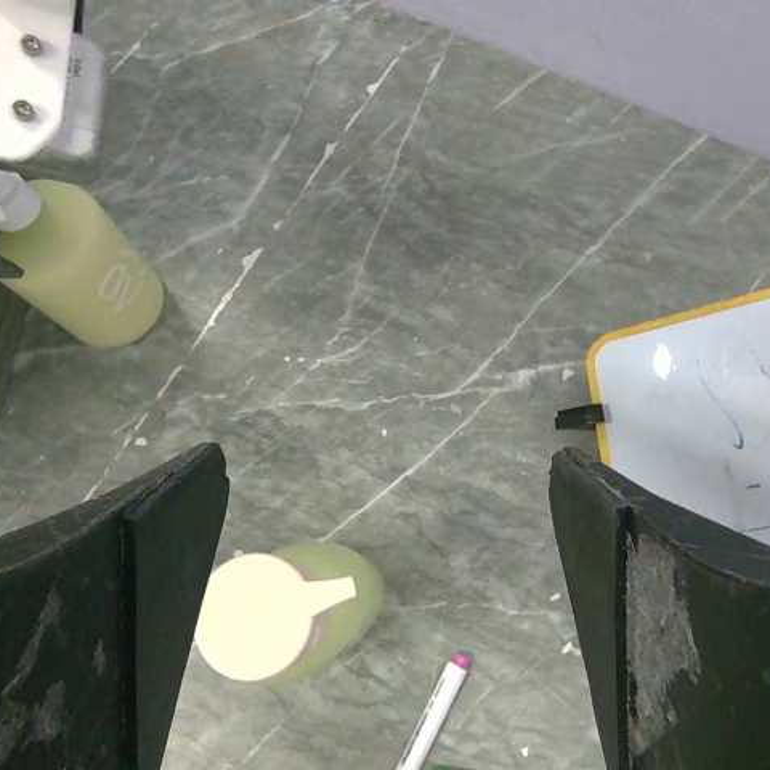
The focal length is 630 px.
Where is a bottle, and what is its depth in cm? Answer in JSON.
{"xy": [87, 279], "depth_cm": 39.7}
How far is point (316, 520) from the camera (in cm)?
43.8
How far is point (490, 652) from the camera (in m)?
0.41
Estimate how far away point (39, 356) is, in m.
0.48
